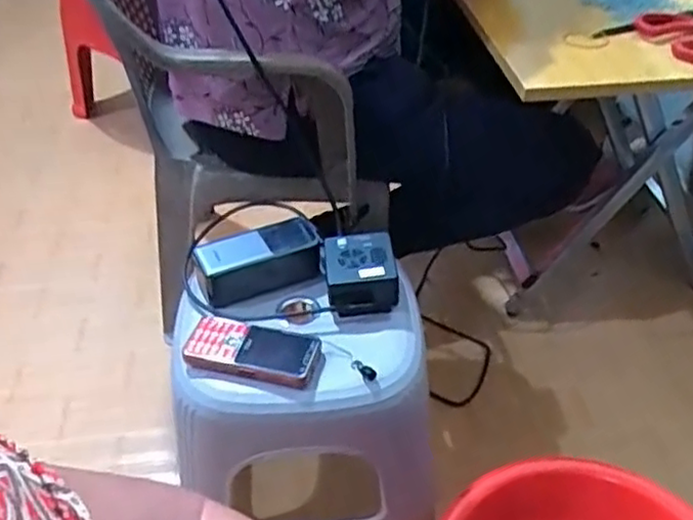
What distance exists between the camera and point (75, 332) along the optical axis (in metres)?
1.353

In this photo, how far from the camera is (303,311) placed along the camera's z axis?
74.1 centimetres

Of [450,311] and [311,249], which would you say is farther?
[450,311]

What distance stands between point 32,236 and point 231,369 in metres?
0.829

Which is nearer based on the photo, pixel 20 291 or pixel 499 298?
pixel 499 298

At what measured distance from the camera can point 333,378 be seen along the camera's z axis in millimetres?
669

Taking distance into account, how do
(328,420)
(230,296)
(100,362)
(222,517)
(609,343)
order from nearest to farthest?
(222,517) < (328,420) < (230,296) < (609,343) < (100,362)

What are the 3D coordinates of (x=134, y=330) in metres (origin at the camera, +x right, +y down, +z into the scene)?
(-0.399, 0.132, 1.309)

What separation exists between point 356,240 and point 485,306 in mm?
558

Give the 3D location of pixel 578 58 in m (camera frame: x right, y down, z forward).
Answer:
(0.252, -0.218, 0.750)

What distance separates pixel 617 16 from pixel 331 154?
14.70 inches

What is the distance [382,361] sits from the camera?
67.1 centimetres

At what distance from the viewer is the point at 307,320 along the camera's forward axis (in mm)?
729

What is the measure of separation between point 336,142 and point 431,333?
0.379 metres

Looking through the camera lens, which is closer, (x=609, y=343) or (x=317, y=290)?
(x=317, y=290)

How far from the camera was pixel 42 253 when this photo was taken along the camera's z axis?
1.301 meters

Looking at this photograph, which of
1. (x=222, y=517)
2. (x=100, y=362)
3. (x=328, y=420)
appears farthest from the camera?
(x=100, y=362)

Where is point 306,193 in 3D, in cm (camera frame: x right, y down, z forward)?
(-5.2, -8.6, 90.4)

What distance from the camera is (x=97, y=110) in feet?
6.244

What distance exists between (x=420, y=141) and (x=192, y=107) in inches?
11.60

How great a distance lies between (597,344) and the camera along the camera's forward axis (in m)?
1.118

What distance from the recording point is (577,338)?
1121mm

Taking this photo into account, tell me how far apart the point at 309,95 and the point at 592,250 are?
2.234 ft
